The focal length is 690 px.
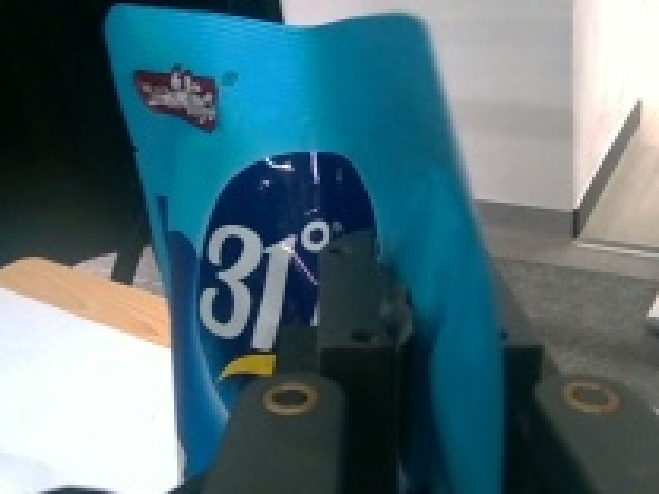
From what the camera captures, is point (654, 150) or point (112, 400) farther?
point (654, 150)

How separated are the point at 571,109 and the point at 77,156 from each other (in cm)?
111.4

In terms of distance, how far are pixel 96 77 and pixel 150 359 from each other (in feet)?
3.834

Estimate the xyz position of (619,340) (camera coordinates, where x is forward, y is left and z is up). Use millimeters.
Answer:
(1356, -577, -186)

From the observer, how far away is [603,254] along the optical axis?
160.8cm

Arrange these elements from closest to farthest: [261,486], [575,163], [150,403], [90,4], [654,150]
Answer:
[261,486] → [150,403] → [90,4] → [575,163] → [654,150]

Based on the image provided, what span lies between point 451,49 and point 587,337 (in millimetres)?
731

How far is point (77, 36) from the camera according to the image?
1.439m

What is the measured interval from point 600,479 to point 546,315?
4.824 ft

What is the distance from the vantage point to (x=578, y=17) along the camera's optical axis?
4.785 ft

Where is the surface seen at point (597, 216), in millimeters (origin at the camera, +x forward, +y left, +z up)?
(1753, -688, 77)

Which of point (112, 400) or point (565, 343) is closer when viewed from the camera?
point (112, 400)

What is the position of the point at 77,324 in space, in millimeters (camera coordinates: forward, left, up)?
(534, 194, -60)

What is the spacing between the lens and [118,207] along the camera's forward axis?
163.2cm

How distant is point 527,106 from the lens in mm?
1600

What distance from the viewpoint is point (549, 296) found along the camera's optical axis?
1.510 meters

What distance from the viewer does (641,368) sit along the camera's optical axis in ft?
4.199

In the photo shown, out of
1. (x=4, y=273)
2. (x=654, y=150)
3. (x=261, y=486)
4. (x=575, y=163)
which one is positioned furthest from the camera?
(x=654, y=150)

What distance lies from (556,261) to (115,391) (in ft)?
4.417

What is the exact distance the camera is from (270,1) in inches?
67.90

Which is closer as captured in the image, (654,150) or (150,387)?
(150,387)

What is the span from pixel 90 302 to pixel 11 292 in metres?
0.078

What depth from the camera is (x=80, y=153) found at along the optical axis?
1539mm
